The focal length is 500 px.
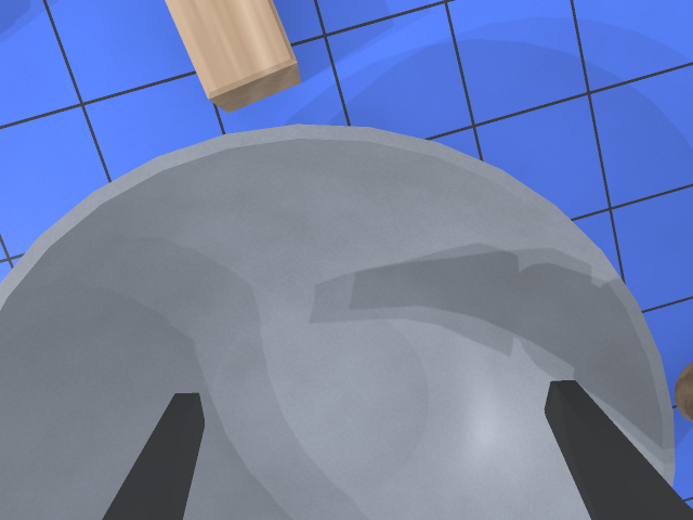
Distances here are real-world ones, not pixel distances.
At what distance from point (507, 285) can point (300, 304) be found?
65 millimetres

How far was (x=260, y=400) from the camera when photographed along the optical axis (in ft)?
0.554

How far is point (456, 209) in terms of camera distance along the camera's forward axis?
129mm

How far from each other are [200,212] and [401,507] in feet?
0.405

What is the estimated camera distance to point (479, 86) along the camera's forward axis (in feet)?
0.524

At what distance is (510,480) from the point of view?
0.531 ft

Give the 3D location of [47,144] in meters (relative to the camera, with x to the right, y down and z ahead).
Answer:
(-0.093, -0.036, 0.155)

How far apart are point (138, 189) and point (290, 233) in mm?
49

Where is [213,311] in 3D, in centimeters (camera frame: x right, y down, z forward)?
(-4.2, 1.6, 16.0)

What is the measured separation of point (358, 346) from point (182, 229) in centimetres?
7.0

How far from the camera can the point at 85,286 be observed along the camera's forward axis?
0.413ft

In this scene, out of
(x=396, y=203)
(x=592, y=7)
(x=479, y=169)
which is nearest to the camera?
(x=479, y=169)

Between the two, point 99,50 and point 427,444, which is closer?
point 99,50

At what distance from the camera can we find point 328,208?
0.139 meters

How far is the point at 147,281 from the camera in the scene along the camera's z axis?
14.0 cm

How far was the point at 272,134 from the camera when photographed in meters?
0.106

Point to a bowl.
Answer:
(318, 336)

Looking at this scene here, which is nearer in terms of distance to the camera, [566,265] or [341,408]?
[566,265]
